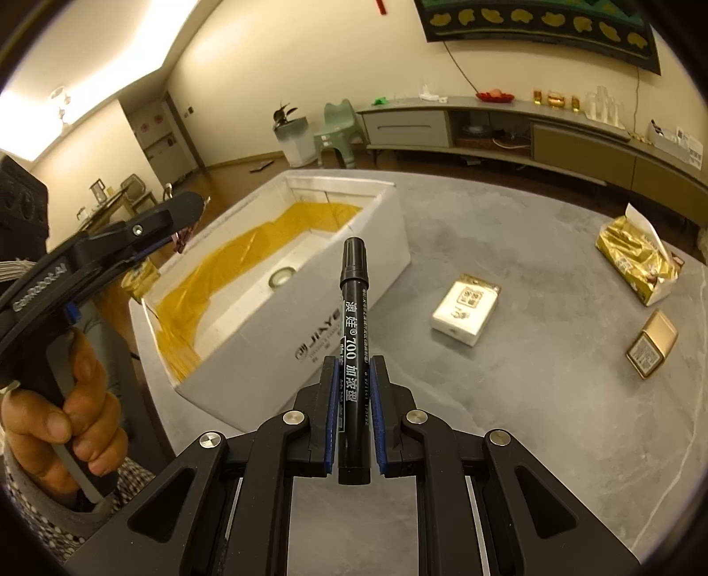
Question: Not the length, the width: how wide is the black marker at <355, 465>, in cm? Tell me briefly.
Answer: The span of the black marker at <355, 465> from edge to edge is 1.2 cm.

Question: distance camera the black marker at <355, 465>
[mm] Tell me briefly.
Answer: In camera coordinates, the black marker at <355, 465> has a depth of 92 mm.

